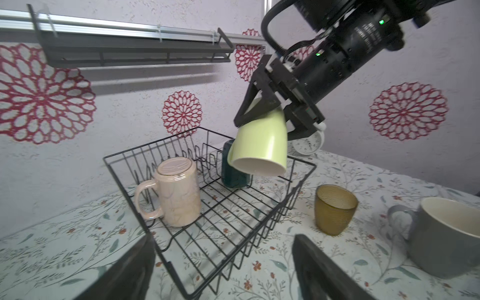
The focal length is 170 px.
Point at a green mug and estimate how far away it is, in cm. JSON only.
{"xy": [259, 148], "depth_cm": 22.5}
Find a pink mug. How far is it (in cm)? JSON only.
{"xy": [179, 200], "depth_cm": 33.2}
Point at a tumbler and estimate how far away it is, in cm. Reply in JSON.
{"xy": [334, 210], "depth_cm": 31.5}
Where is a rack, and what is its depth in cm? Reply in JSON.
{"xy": [234, 207], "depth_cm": 43.6}
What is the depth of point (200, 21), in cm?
59.8
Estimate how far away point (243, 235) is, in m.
0.355
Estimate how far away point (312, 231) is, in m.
0.364
